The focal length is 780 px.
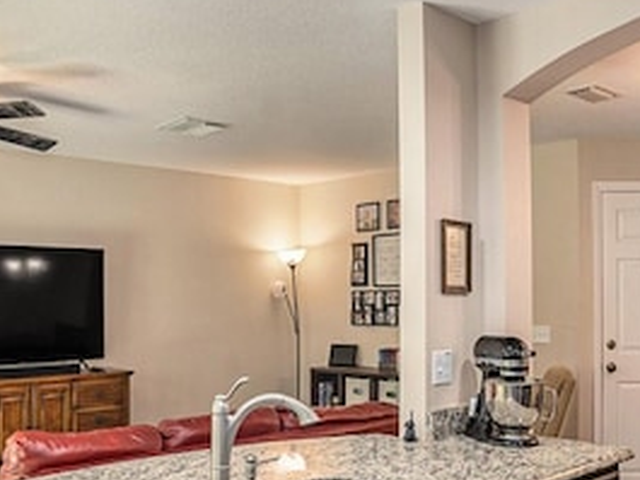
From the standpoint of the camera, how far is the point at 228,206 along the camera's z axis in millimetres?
6736

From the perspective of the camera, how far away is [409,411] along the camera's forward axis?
8.97 ft

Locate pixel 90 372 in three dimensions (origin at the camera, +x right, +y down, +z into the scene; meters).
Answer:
(-1.62, 0.94, 5.32)

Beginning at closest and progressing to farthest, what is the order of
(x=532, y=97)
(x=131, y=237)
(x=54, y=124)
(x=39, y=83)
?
(x=532, y=97) < (x=39, y=83) < (x=54, y=124) < (x=131, y=237)

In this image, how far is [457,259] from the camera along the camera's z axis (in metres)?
2.90

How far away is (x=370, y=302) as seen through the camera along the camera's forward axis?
6670 millimetres

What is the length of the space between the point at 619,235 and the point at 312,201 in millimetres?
2779

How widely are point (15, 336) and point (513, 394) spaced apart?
368cm

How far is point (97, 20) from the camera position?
306 cm

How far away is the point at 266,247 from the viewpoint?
7.01 metres

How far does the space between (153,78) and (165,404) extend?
3171mm

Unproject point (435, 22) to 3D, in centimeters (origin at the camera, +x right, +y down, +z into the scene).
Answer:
(42, -78, 297)

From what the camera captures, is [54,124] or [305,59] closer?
[305,59]

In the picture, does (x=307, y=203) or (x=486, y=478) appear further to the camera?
(x=307, y=203)

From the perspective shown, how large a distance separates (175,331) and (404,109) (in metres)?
3.91

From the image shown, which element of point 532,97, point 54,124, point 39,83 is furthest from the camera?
point 54,124

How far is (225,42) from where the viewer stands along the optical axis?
3.33 m

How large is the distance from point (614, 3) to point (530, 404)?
1.40 meters

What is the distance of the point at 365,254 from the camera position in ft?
22.1

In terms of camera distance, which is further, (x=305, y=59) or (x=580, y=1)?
(x=305, y=59)

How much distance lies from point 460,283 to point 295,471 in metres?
1.04

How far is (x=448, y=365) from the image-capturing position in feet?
9.24

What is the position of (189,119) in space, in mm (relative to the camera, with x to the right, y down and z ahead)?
(-785, -704, 4698)
